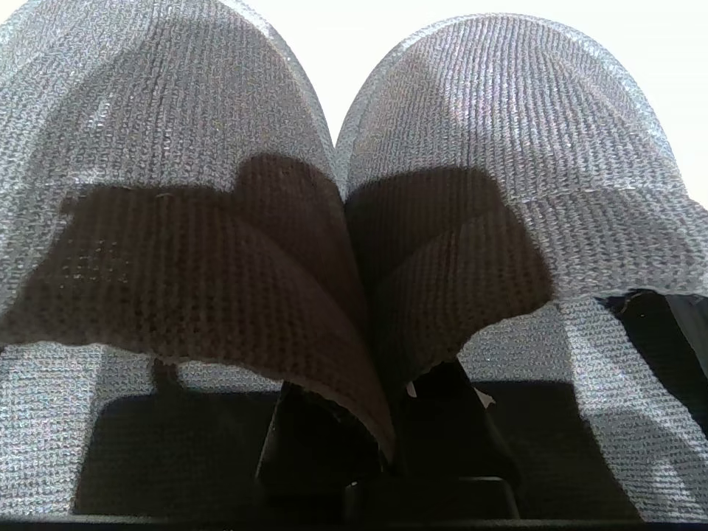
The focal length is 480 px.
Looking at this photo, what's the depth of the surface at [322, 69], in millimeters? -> 435 mm
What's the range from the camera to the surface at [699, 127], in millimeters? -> 475 mm
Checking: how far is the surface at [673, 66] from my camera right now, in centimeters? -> 45.5 cm
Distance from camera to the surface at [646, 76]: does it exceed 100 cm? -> no
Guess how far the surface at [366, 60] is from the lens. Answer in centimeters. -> 43.4 cm
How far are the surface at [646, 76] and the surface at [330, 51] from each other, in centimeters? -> 29.2 cm
